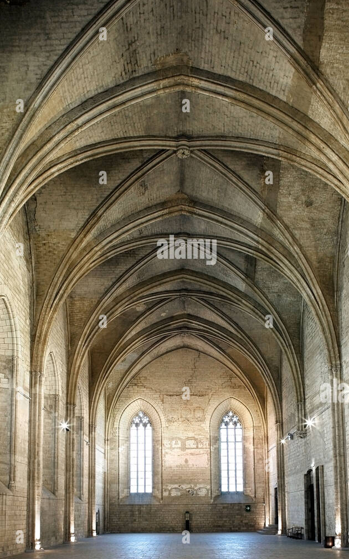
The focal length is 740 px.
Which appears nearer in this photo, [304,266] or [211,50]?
[211,50]

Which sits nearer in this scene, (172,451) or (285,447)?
(285,447)

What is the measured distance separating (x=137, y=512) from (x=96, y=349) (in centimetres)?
954

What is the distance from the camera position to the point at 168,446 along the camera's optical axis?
37.8 meters

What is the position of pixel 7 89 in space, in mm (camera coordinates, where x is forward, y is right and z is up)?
(15203, -3410, 3881)

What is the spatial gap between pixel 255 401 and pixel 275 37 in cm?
2562

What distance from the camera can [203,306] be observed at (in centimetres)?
3193

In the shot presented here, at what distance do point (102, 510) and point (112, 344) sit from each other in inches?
342

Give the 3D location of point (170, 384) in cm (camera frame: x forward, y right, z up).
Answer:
(3832, -21, -543)

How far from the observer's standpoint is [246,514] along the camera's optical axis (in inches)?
1453

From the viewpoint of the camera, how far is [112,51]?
50.8ft

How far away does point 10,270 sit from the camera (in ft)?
62.6

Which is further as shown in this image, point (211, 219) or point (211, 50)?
point (211, 219)

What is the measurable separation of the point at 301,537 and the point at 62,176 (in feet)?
51.1

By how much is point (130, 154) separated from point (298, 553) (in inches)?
437

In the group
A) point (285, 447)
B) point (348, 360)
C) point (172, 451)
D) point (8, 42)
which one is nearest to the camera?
point (8, 42)

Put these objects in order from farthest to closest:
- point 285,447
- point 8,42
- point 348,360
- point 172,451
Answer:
1. point 172,451
2. point 285,447
3. point 348,360
4. point 8,42

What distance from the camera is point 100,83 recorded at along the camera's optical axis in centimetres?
1624

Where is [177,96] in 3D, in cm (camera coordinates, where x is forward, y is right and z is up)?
(1798, 7, 445)

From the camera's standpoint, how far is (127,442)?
37960 mm

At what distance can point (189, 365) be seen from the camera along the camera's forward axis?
38389mm

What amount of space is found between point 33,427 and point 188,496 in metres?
18.3

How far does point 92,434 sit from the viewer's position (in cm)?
3247
